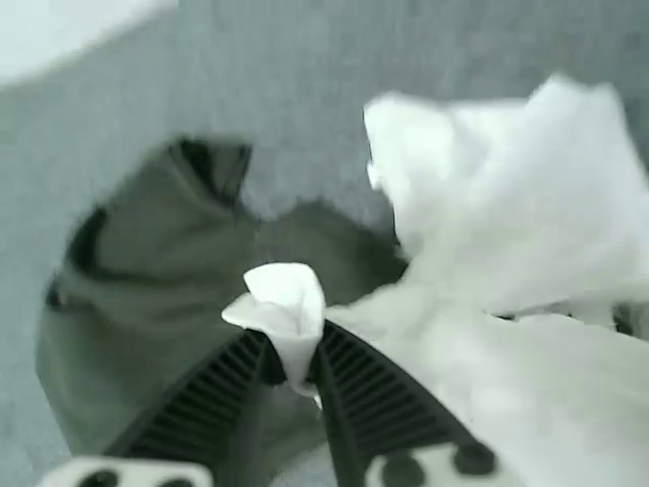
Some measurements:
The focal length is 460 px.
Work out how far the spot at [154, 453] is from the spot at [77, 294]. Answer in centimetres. 27.0 cm
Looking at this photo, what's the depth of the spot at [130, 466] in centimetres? 7.4 cm
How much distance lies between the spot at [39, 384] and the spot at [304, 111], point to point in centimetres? 30.3 cm
